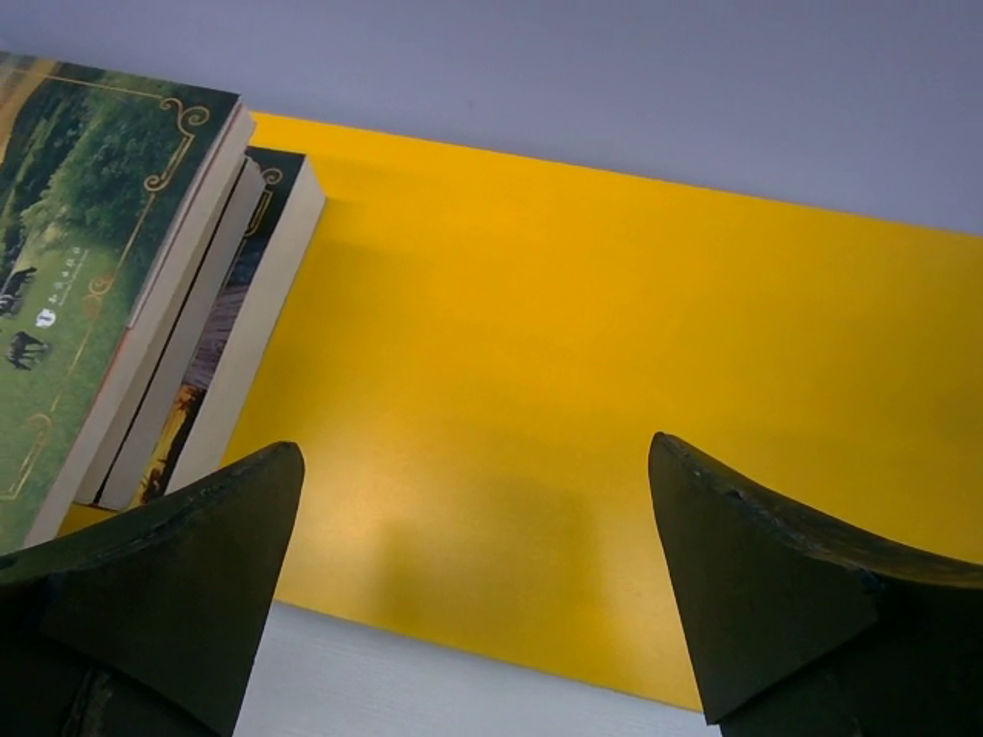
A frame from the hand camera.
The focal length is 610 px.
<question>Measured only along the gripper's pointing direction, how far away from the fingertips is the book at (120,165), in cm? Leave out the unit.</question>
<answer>7.9</answer>
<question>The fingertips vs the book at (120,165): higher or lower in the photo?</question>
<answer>lower</answer>
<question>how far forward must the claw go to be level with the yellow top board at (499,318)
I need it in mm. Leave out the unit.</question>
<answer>87</answer>
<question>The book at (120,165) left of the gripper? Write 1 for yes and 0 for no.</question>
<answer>1</answer>
